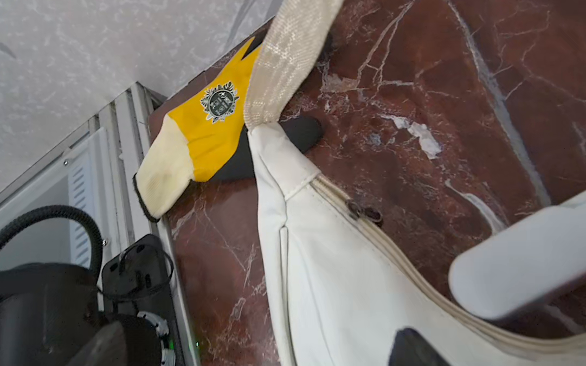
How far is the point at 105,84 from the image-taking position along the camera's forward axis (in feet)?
1.50

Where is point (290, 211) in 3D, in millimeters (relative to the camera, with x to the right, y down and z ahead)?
(-3, 14, 214)

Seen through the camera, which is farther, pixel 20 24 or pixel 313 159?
pixel 20 24

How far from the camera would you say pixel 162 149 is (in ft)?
1.17

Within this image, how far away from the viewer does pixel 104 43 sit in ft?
1.36

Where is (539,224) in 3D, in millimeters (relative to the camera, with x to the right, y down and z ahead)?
(125, 18, 207)

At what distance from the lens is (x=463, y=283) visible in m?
0.21

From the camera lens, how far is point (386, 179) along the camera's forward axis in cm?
29.3

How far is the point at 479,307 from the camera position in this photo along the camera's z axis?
206 millimetres

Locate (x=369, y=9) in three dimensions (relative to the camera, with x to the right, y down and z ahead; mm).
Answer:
(75, -161, 353)

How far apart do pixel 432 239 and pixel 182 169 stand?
0.718ft

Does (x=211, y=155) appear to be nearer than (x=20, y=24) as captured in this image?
Yes

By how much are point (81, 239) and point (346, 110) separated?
0.32 metres

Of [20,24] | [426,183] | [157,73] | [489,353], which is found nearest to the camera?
[489,353]

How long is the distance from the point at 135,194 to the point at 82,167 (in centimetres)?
11.3

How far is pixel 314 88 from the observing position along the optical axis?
349mm

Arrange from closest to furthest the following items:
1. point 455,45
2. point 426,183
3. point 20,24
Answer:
point 426,183 → point 455,45 → point 20,24

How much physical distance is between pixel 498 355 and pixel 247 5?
0.42m

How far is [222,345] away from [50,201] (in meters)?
0.31

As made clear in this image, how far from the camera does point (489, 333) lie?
0.678 ft

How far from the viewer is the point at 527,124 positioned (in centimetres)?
26.6

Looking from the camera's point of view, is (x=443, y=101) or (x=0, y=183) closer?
(x=443, y=101)

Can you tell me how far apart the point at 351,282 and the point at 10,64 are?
44.2 cm
